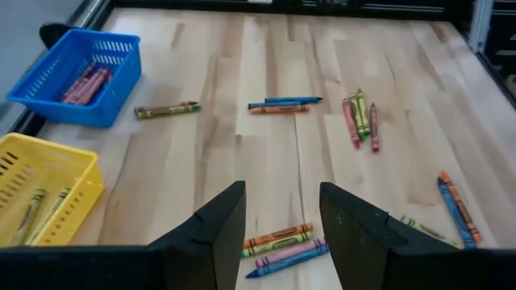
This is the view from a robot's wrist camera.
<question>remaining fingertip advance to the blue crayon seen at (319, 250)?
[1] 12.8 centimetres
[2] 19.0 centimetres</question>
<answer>1</answer>
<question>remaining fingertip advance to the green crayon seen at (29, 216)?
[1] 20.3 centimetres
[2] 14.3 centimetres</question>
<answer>2</answer>
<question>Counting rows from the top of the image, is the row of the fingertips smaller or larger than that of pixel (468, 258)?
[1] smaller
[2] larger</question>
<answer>1</answer>
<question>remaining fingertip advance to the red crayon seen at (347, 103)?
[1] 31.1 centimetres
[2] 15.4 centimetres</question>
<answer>1</answer>
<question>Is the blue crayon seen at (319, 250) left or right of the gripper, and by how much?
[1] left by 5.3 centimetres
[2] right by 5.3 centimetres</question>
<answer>2</answer>
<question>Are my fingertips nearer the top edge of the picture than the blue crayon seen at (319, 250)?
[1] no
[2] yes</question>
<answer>2</answer>
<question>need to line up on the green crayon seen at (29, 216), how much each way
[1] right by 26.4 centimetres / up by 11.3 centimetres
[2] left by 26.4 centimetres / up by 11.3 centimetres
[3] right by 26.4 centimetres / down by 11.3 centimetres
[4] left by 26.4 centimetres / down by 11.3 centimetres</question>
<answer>4</answer>
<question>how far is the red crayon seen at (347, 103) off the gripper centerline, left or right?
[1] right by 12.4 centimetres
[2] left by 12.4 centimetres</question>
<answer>1</answer>
